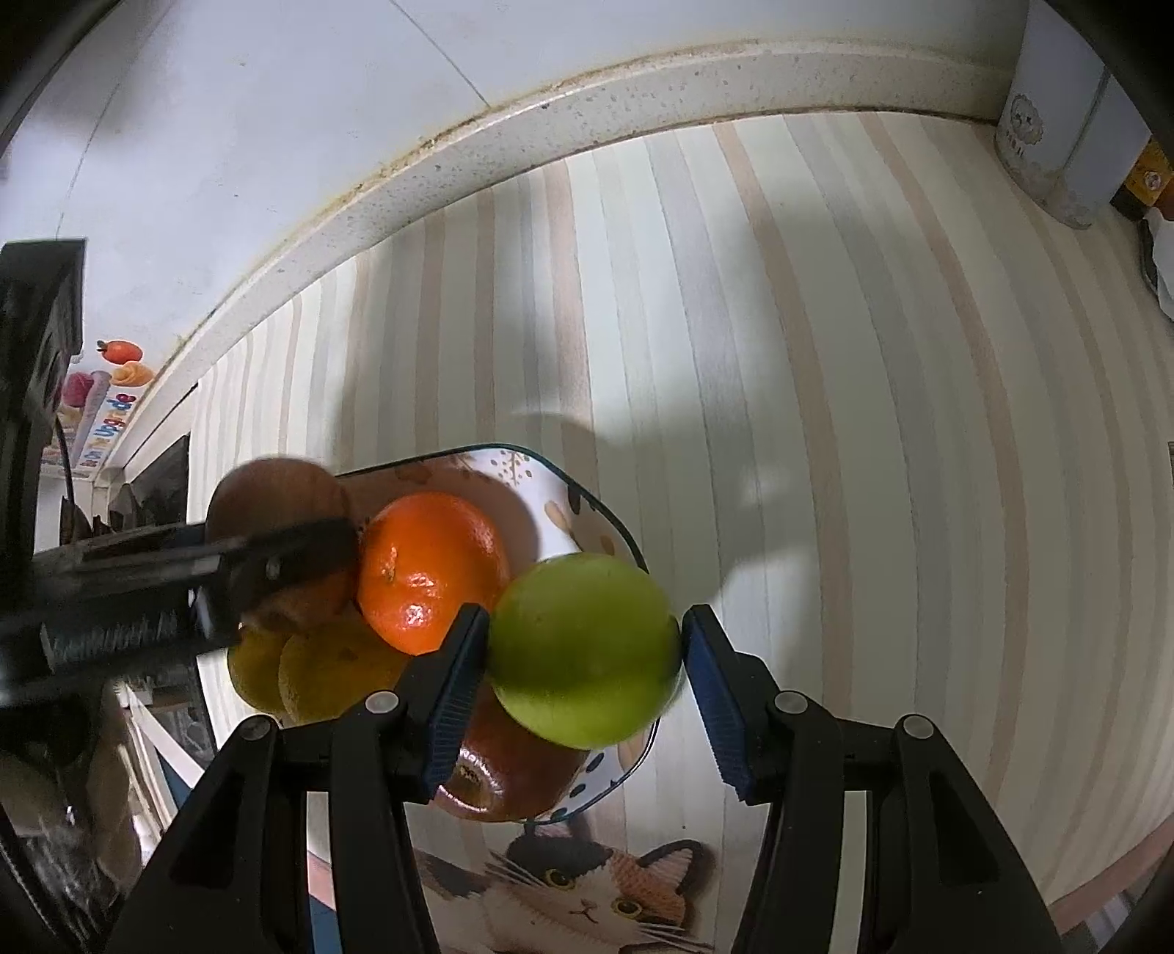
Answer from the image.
Would the camera flash's light be stronger by the time it reached the green apple at (584, 650) than at the speckled counter ledge at (514, 125)?
yes
If your eyes travel down the frame, which of the speckled counter ledge at (514, 125) or the red apple at (507, 771) is the final one they meet?
the red apple
